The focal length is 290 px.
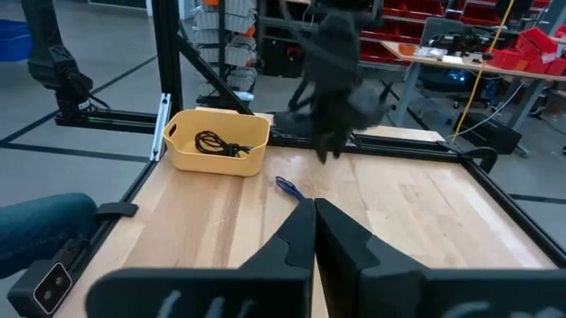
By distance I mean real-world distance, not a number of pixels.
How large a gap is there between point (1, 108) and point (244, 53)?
1.999 metres

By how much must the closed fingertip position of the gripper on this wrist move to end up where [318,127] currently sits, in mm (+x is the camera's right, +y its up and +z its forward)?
(37, 63, 282)

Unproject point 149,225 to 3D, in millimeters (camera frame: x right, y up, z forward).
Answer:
(-208, -100, 439)

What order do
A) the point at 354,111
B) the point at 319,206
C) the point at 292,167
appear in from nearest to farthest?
1. the point at 319,206
2. the point at 354,111
3. the point at 292,167

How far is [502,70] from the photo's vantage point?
2164mm

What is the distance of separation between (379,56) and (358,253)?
4342 millimetres

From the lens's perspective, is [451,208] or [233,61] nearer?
[451,208]

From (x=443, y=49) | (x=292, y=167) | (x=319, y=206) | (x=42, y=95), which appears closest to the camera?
(x=319, y=206)

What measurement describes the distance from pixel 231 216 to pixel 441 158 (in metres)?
0.536

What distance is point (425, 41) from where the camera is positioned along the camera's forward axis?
243.4cm

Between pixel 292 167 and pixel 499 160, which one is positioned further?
pixel 499 160

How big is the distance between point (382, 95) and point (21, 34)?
347.0cm

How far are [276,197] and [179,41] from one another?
359mm

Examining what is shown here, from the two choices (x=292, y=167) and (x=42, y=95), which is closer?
(x=292, y=167)

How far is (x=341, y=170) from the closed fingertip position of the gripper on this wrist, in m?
0.530

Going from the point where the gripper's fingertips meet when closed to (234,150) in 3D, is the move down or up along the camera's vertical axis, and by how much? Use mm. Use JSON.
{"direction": "up", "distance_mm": 39}

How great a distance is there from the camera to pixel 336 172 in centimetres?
61.8

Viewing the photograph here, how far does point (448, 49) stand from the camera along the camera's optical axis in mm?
2352

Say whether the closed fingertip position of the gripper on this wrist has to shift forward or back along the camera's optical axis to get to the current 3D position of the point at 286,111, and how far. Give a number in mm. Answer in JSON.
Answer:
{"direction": "forward", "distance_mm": 279}

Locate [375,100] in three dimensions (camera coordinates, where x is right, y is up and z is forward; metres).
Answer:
(0.115, 0.076, 0.361)

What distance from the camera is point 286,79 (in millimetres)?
3582

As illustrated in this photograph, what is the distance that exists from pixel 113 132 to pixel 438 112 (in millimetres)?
3205

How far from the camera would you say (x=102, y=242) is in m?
0.404

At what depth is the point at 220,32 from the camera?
2318 mm

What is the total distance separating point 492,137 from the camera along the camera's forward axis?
99.04 inches

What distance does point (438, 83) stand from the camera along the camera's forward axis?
2.854 meters

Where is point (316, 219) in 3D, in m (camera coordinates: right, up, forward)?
(0.010, -0.018, 0.086)
